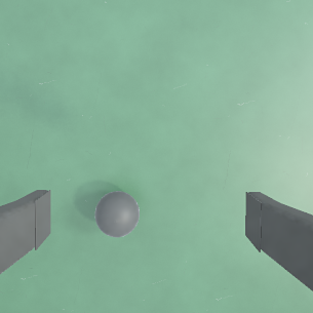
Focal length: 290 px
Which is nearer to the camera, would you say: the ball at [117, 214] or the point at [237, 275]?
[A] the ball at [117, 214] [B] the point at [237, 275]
[A]
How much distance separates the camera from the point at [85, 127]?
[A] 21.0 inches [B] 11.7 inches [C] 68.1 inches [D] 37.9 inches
[B]
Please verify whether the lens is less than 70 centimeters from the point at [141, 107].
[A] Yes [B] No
[A]
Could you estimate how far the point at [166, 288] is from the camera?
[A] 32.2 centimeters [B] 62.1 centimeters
[A]
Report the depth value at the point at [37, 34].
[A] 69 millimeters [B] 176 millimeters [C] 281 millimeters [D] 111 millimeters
[C]
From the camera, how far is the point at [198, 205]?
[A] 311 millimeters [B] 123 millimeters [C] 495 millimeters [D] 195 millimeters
[A]
